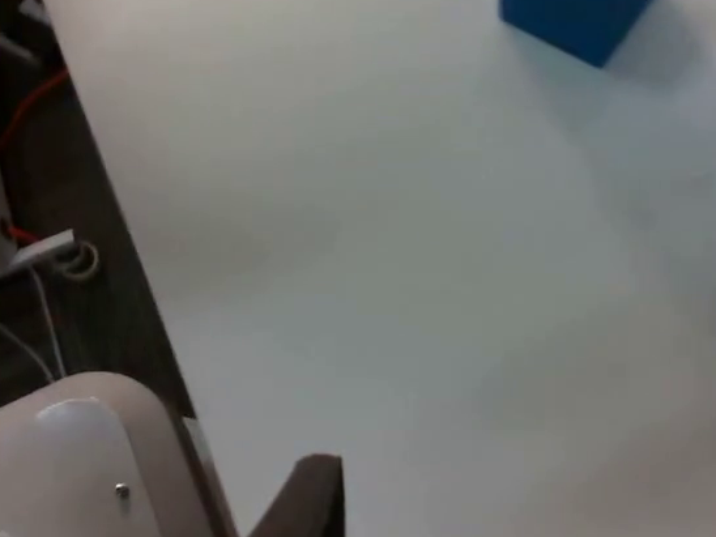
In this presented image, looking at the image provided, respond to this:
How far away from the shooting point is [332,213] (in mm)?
324

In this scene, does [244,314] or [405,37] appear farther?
[405,37]

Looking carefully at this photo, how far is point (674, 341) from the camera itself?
28.7 cm

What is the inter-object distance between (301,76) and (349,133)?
0.037 meters

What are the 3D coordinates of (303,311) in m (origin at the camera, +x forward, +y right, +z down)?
(0.309, -0.021, 0.017)

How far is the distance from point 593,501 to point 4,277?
46.13 inches

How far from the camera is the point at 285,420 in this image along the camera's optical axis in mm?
293

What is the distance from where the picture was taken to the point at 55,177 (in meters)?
1.320

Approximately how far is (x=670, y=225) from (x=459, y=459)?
12.2cm

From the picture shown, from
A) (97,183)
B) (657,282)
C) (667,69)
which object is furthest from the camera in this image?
(97,183)

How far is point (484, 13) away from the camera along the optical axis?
354 mm

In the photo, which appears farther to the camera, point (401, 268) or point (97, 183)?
point (97, 183)

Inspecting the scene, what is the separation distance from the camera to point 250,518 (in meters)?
0.281

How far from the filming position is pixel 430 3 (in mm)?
360

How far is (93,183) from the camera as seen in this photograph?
4.292 feet

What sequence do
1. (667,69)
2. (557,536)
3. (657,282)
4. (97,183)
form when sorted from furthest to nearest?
(97,183), (667,69), (657,282), (557,536)

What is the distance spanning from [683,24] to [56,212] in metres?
1.136

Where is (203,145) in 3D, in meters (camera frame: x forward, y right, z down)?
(0.344, -0.066, -0.052)

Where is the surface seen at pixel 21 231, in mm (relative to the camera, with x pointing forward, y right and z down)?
(1281, -530, -57)

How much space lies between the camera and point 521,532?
0.879 ft

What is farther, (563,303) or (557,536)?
(563,303)

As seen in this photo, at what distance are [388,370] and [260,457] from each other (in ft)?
0.185
